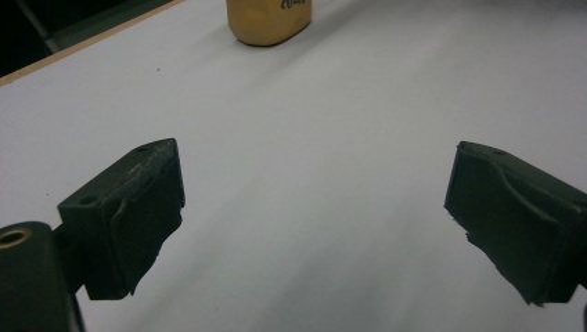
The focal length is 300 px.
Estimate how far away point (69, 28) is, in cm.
133.7
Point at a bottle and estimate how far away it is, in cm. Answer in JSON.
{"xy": [266, 21], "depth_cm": 26.2}
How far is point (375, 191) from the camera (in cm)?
15.3
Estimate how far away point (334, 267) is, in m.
0.129
